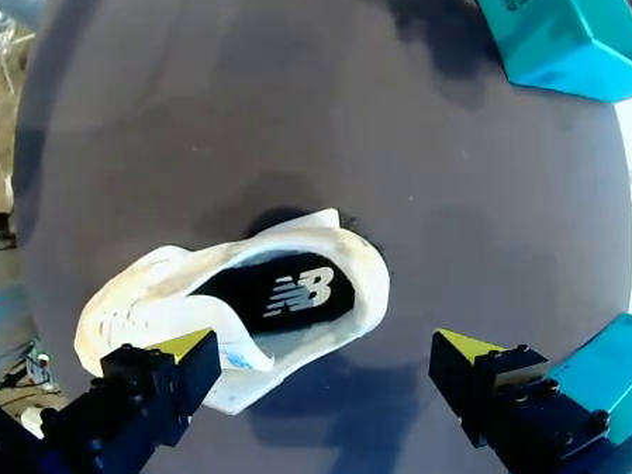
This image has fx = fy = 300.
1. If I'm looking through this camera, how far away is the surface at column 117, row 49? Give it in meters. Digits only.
0.229
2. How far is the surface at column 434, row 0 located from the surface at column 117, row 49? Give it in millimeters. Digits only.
380
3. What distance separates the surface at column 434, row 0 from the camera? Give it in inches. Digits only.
10.0
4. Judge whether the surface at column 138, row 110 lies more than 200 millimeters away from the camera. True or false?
true
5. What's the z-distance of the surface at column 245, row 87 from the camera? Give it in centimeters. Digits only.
24.7
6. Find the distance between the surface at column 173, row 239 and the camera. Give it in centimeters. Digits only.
25.1
